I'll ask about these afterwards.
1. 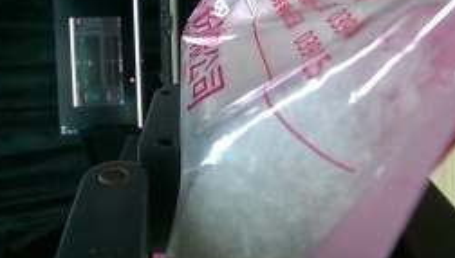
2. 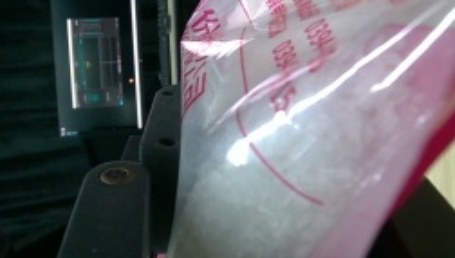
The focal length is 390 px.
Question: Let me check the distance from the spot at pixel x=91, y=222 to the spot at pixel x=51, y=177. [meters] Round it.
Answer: 2.3 m

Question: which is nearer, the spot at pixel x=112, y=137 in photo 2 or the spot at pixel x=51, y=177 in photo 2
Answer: the spot at pixel x=112, y=137 in photo 2

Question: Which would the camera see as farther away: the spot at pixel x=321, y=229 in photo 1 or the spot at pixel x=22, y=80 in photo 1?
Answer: the spot at pixel x=22, y=80 in photo 1

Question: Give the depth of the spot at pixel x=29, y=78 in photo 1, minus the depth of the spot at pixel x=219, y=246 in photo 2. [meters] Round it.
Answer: 2.0 m

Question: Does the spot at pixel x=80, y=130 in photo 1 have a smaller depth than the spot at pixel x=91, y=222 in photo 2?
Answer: nope

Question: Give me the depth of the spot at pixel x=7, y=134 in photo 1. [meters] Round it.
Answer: 2.1 m

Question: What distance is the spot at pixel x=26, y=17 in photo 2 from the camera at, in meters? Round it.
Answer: 2.0 m

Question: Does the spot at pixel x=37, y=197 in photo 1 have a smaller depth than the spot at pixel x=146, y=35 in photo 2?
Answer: nope

